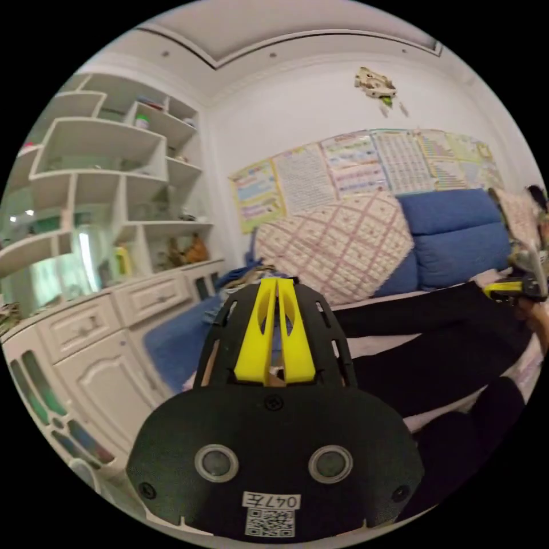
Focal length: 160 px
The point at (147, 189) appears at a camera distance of 4.1 ft.
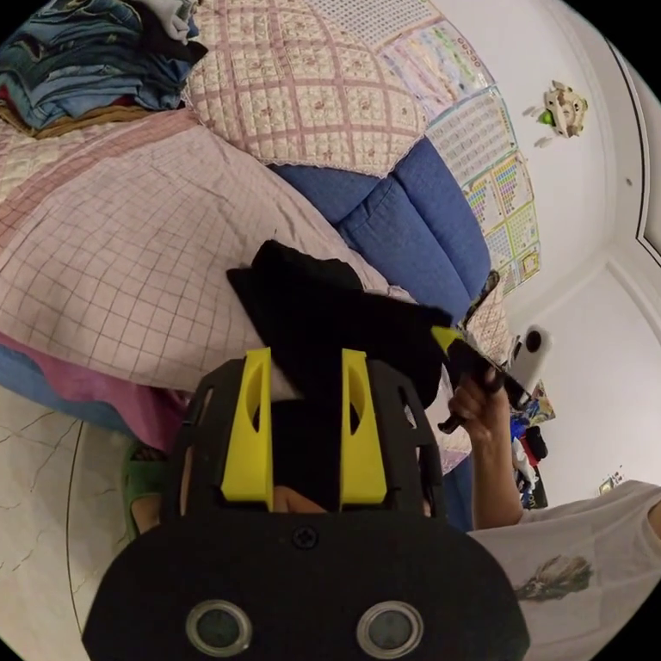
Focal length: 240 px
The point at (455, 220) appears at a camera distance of 4.3 ft.
